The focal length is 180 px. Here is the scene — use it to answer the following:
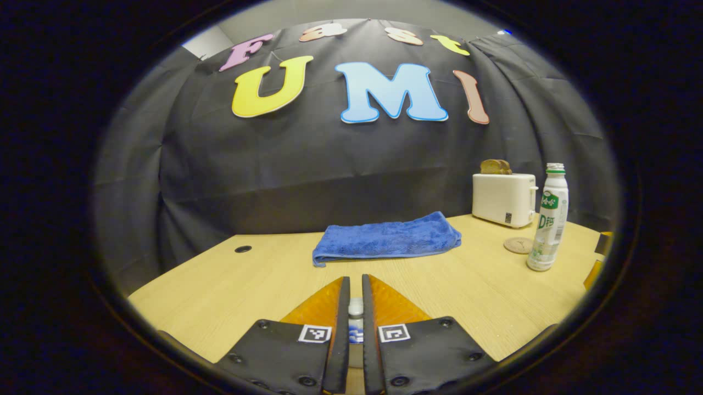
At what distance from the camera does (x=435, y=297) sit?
208 mm

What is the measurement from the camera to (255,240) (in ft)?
1.842

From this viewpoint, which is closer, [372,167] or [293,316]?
[293,316]

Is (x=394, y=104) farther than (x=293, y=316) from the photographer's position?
Yes

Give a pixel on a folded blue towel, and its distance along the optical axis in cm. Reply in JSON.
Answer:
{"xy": [388, 238], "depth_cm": 41.5}

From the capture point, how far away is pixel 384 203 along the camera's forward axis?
0.570 metres

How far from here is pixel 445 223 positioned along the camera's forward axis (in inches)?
17.41

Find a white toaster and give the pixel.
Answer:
(504,199)

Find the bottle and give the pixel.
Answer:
[547, 219]

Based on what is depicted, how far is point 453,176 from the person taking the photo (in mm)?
553

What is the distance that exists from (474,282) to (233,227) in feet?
2.653

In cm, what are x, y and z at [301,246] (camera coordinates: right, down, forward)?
(-15.0, 14.7, 48.4)

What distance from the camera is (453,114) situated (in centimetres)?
51.1

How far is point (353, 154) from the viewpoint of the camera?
1.754 ft

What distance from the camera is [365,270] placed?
1.075 ft

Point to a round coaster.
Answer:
(518, 244)

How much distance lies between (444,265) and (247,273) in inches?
16.83

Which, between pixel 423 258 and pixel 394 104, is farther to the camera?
pixel 394 104

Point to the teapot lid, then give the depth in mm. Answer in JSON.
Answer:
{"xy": [356, 309], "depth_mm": 82}

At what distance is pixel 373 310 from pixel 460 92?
85.1 cm

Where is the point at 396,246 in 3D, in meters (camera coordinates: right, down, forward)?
(0.101, 0.115, 0.381)

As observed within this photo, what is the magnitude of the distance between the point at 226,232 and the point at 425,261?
76.1 cm
